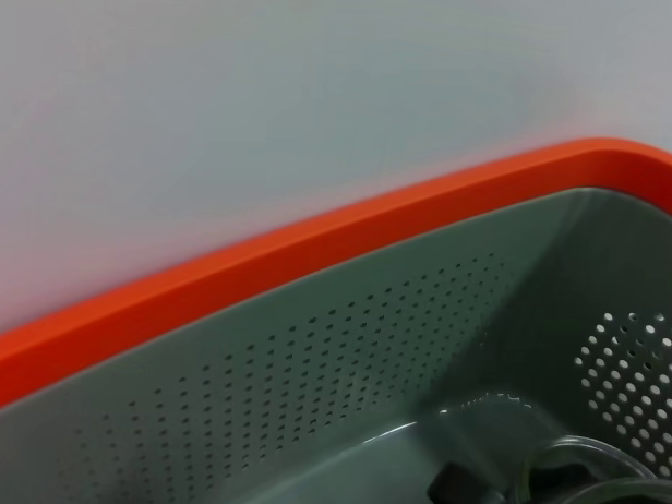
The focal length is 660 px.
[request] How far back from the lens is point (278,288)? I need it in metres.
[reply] approximately 0.266 m
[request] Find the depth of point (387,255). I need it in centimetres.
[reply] approximately 29.5 cm
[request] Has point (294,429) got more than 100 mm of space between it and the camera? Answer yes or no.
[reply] yes
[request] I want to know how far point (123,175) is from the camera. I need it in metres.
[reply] approximately 0.222 m
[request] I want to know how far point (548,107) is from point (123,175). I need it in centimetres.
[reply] approximately 20.4 cm
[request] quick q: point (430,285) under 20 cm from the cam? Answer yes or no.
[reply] no
